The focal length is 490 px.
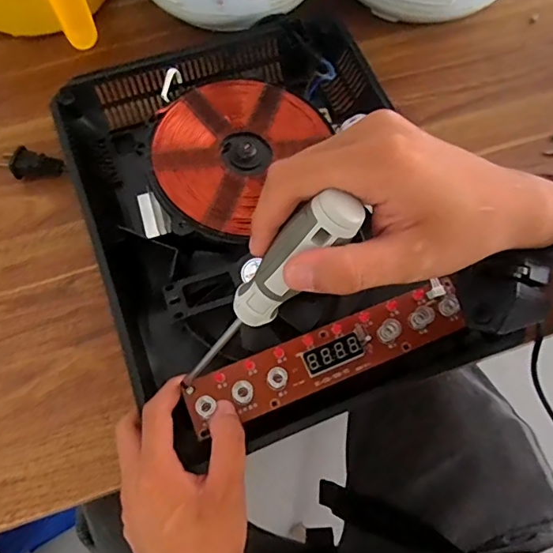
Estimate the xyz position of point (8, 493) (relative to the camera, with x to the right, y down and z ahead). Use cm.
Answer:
(-19.0, 15.3, 34.2)

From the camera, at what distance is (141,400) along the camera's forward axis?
0.320m

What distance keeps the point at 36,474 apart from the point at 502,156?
48.0cm

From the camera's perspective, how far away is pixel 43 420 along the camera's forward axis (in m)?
0.363

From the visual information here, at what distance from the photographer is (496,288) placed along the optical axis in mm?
264

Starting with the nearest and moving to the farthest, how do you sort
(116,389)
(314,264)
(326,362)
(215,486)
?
(314,264) < (215,486) < (326,362) < (116,389)

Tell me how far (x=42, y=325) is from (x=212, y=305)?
0.145 m

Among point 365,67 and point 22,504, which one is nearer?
point 22,504

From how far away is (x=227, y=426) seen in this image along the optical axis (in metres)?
0.305

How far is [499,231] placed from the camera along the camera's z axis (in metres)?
0.225

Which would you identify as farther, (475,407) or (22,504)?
(475,407)

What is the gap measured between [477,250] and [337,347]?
0.138 metres

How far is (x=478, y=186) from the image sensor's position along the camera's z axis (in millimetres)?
215

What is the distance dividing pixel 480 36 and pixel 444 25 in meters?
0.041

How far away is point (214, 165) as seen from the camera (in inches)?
15.32

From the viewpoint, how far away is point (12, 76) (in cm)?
47.6

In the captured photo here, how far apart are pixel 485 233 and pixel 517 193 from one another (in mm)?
28

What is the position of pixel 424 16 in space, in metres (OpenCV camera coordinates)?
(0.152, -0.266, 0.506)

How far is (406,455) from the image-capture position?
1.792 feet

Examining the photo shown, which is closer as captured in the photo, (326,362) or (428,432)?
(326,362)

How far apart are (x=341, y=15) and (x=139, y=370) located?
1.386 ft

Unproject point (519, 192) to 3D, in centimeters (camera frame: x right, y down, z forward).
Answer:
(11.3, -3.9, 23.0)

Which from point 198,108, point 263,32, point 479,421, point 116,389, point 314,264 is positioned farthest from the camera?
point 479,421
